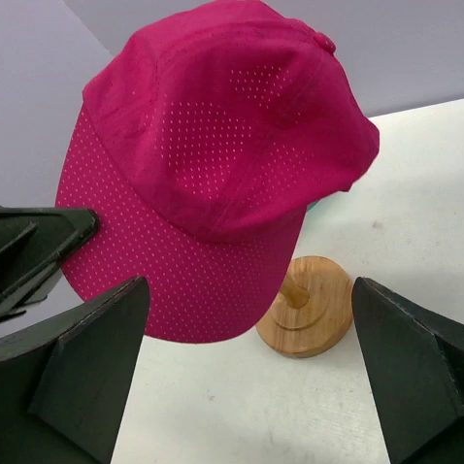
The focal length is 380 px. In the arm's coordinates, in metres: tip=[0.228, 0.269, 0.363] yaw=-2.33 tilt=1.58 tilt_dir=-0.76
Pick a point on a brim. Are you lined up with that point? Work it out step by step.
Brim: pixel (212, 288)
Going straight down, the gripper lands at: (442, 451)
Gap right in the picture ~ -0.059 m
Gap up in the picture ~ 0.045 m
Picture right, in the arm's axes = (cos(yaw), sin(yaw)) = (cos(-2.33), sin(-2.33)) = (-0.688, -0.725)
Picture up, in the arm's axes = (-sin(yaw), cos(yaw)) = (0.725, -0.688)
Move = gap right * picture right + gap up * picture up = -0.059 * (-0.688, -0.725) + 0.045 * (0.725, -0.688) = (0.073, 0.012) m
Target = tip + move = (0.228, 0.269) + (0.073, 0.012) = (0.301, 0.281) m
Distance to move = sqrt(0.073**2 + 0.012**2) = 0.074 m
Lined up (within 0.02 m)? 0.074 >= 0.02, so no
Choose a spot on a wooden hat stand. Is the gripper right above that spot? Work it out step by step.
Wooden hat stand: pixel (307, 319)
Going straight down, the gripper lands at: (442, 451)
Gap right in the picture ~ -0.119 m
Gap up in the picture ~ 0.168 m
Picture right, in the arm's axes = (cos(yaw), sin(yaw)) = (cos(-2.33), sin(-2.33)) = (-0.688, -0.725)
Picture up, in the arm's axes = (-sin(yaw), cos(yaw)) = (0.725, -0.688)
Move = gap right * picture right + gap up * picture up = -0.119 * (-0.688, -0.725) + 0.168 * (0.725, -0.688) = (0.204, -0.029) m
Target = tip + move = (0.228, 0.269) + (0.204, -0.029) = (0.432, 0.240) m
Distance to move = sqrt(0.204**2 + (-0.029)**2) = 0.206 m
Lined up (within 0.02 m)? 0.206 >= 0.02, so no
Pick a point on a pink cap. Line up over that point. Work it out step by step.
Pink cap: pixel (223, 121)
Going straight down, the gripper lands at: (442, 451)
Gap right in the picture ~ -0.006 m
Gap up in the picture ~ 0.096 m
Picture right, in the arm's axes = (cos(yaw), sin(yaw)) = (cos(-2.33), sin(-2.33)) = (-0.688, -0.725)
Picture up, in the arm's axes = (-sin(yaw), cos(yaw)) = (0.725, -0.688)
Move = gap right * picture right + gap up * picture up = -0.006 * (-0.688, -0.725) + 0.096 * (0.725, -0.688) = (0.074, -0.062) m
Target = tip + move = (0.228, 0.269) + (0.074, -0.062) = (0.302, 0.207) m
Distance to move = sqrt(0.074**2 + (-0.062)**2) = 0.097 m
Lined up to begin with (within 0.02 m)? 0.097 >= 0.02, so no
